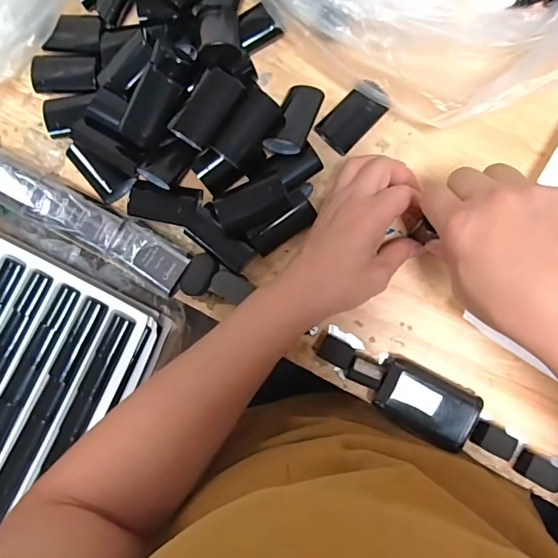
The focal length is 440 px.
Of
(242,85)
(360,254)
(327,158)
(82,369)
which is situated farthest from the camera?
(82,369)

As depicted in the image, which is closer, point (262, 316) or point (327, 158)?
point (262, 316)

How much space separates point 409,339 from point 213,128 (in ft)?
0.75

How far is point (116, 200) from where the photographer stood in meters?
0.38

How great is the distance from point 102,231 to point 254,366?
17.3cm

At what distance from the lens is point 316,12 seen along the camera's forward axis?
0.34m

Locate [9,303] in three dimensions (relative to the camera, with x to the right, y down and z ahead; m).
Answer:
(-0.381, 0.034, 0.616)

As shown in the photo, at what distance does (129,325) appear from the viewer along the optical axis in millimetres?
604

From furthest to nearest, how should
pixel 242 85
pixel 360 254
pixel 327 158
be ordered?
1. pixel 327 158
2. pixel 242 85
3. pixel 360 254

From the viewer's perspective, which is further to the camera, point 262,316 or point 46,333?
point 46,333

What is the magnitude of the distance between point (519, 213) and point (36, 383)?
62.2cm

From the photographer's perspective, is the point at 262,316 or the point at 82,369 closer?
the point at 262,316

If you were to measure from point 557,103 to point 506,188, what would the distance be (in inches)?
6.74

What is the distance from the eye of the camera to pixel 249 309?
0.32m

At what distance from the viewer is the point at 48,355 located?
2.005 ft

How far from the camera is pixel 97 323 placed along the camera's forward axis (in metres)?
0.61

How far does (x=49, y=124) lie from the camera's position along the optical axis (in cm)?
37.8

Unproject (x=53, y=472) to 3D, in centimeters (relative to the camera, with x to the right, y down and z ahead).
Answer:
(-15.4, 13.2, 29.9)

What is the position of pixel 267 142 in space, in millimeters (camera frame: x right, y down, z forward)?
(-9, -110, 354)

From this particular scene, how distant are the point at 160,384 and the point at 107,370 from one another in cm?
34.1

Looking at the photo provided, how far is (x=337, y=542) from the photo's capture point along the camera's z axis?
0.18 meters

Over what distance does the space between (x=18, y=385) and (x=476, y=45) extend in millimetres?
668

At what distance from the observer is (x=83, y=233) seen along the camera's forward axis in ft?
1.20
